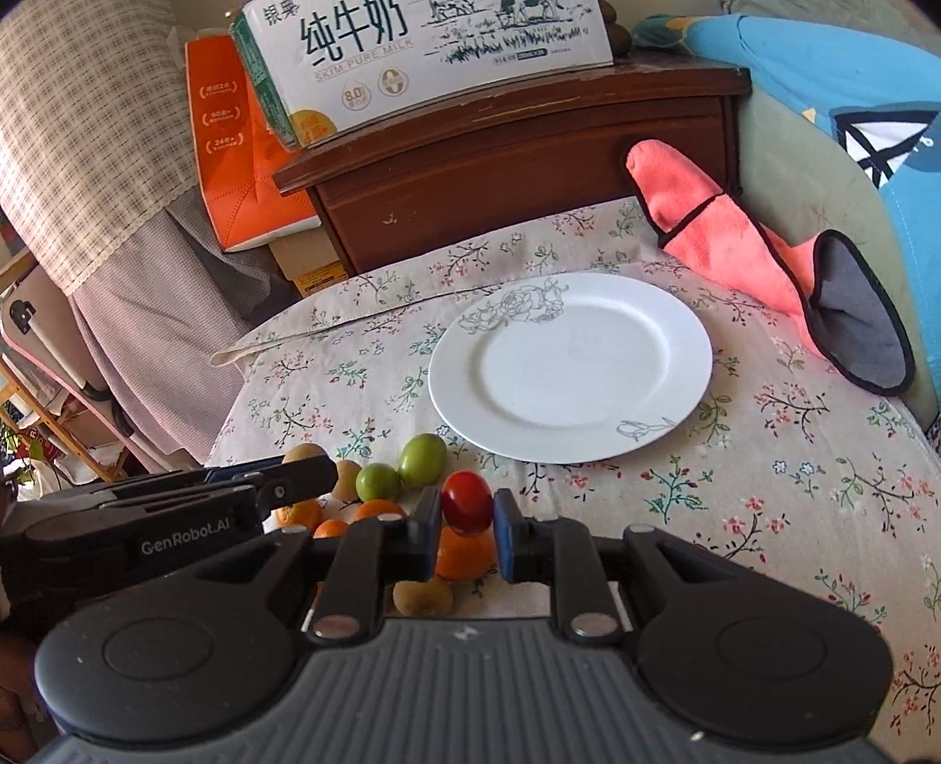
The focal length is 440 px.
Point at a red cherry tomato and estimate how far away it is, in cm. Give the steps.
Pixel: (465, 492)
Endpoints: (466, 471), (468, 535)
Size in the image = sqrt((468 - 466)^2 + (535 - 471)^2) = 64 px
True size ≈ 2.1 cm
Distance = focal length * true size / size in the image = 440 * 2.1 / 64 = 14.4 cm
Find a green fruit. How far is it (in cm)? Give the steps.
Pixel: (423, 460)
Endpoints: (399, 459), (446, 459)
Size in the image = 446 - 399 = 47 px
True size ≈ 2.8 cm
Distance = focal length * true size / size in the image = 440 * 2.8 / 47 = 26.2 cm
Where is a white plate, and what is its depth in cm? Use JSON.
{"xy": [566, 367], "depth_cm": 30.4}
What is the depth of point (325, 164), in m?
0.362
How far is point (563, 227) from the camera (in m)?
0.393
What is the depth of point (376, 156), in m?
0.359
